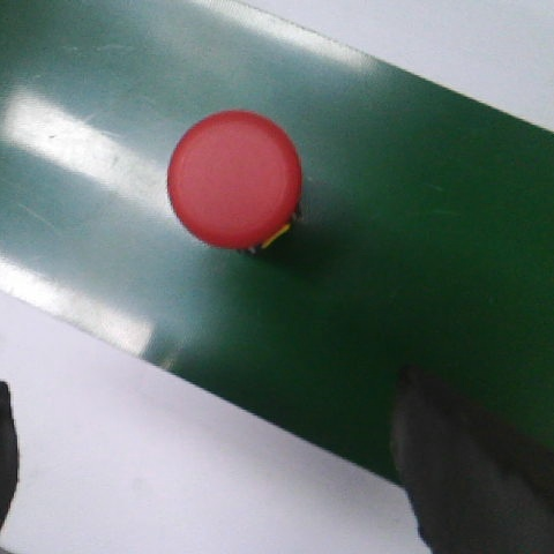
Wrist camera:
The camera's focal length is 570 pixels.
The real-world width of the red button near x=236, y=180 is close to 3 centimetres.
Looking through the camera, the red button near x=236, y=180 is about 12 centimetres away.
